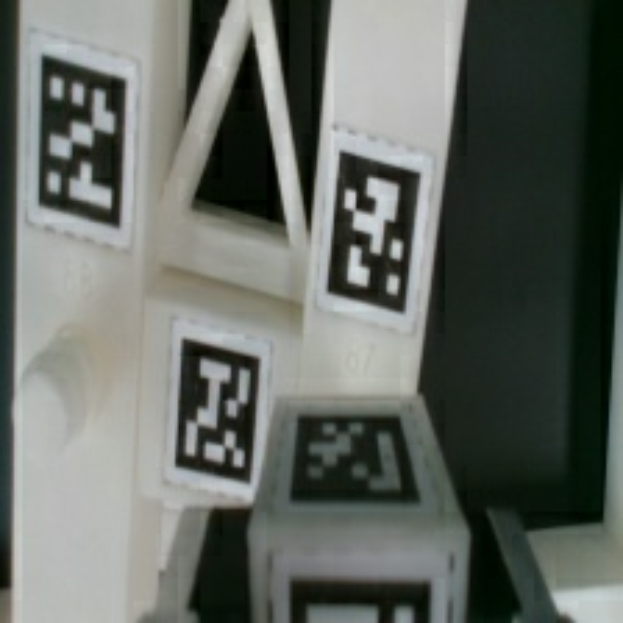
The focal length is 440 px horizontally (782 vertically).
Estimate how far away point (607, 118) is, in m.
0.200
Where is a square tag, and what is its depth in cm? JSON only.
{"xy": [82, 101], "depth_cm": 9.8}
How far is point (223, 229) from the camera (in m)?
0.110
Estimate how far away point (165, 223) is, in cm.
10.9
